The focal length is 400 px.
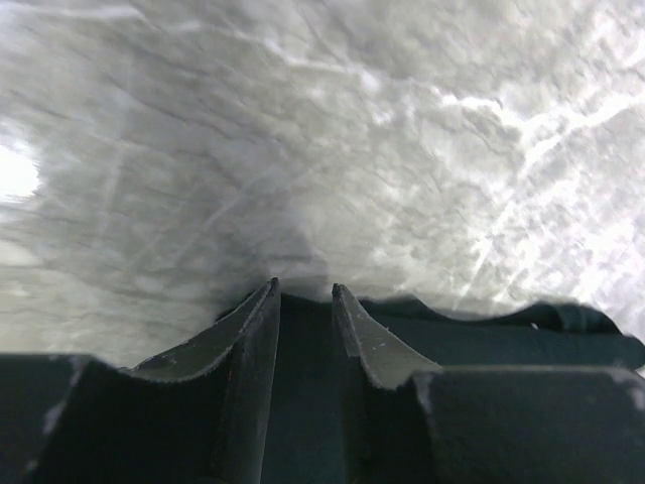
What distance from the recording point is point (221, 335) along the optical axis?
9.2 centimetres

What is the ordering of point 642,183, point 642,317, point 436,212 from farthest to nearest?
1. point 642,317
2. point 642,183
3. point 436,212

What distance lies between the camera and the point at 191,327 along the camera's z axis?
0.149m

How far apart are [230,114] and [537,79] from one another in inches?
5.09

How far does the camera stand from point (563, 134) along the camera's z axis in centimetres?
18.5

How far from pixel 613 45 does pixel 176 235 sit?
20.0 cm

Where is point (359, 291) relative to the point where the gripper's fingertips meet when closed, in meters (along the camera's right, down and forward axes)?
(0.023, 0.004, 0.028)

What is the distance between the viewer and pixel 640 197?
0.242m

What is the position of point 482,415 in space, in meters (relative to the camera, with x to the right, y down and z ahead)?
(0.013, 0.014, 0.031)

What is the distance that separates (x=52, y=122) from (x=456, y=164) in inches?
5.59

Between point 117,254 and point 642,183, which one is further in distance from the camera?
point 642,183

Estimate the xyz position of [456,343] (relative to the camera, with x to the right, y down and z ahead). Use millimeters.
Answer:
(73, 53, 212)

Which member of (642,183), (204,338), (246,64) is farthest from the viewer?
(642,183)

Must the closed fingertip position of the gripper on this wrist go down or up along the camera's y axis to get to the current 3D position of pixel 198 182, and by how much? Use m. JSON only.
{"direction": "up", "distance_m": 0.037}

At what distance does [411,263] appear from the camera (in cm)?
18.3

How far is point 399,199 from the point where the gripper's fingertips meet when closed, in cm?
5.4

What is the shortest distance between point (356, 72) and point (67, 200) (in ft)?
0.315

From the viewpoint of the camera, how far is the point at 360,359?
0.078 m

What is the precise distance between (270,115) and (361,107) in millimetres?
33

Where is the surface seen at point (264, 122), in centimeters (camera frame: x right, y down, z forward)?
(-1.8, -3.8, 12.4)

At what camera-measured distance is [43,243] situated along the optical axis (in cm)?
11.4

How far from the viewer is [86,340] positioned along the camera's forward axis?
134 mm

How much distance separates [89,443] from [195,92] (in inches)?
3.87

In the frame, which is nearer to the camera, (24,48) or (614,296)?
(24,48)

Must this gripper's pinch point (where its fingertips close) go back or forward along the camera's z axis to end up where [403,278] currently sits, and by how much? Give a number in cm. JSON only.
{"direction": "forward", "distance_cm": 3.7}

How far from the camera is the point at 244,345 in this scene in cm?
8.7

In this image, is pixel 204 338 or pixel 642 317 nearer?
pixel 204 338
